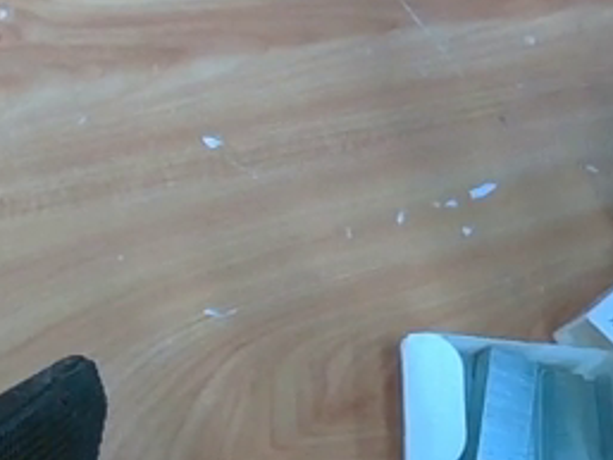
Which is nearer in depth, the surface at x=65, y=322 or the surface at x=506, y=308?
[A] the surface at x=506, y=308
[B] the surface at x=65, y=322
[B]

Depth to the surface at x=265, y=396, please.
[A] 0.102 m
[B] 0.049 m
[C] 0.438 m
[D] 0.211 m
[D]

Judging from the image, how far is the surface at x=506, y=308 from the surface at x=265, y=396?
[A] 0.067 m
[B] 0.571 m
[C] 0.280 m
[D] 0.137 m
[A]

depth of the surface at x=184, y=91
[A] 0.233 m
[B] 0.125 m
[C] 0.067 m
[A]

